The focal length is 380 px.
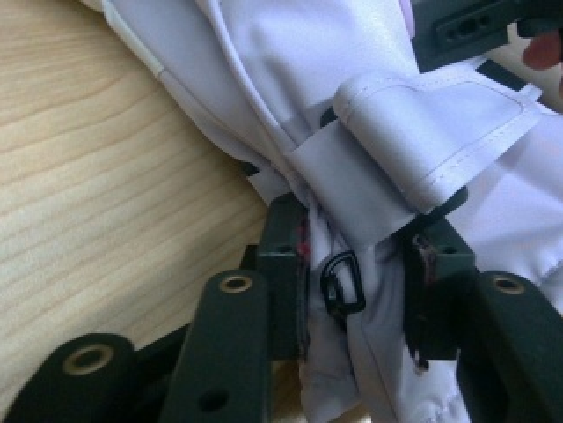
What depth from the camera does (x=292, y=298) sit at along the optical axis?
0.256ft

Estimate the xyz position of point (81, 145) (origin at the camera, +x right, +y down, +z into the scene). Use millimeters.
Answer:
(-60, -20, 120)

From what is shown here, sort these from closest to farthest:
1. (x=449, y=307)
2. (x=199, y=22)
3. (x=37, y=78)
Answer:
(x=449, y=307) < (x=199, y=22) < (x=37, y=78)

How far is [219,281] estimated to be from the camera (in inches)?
2.91

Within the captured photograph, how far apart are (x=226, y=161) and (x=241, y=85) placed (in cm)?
4.0

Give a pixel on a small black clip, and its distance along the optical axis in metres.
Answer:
(340, 284), 0.089 metres

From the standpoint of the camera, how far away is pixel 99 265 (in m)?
0.107

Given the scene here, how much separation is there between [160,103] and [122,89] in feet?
0.042

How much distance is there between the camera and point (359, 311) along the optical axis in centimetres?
8.8

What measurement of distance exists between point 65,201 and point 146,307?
0.124 feet

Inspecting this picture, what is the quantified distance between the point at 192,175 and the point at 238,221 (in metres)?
0.021

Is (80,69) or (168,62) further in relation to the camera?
(80,69)

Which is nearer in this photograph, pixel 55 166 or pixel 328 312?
pixel 328 312

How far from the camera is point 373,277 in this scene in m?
0.088

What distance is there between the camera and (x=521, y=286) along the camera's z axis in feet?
0.223

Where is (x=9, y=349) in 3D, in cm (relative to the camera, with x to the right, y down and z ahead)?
(-6.3, 3.2, 9.4)

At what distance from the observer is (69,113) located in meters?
0.124

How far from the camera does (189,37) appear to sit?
0.101 m
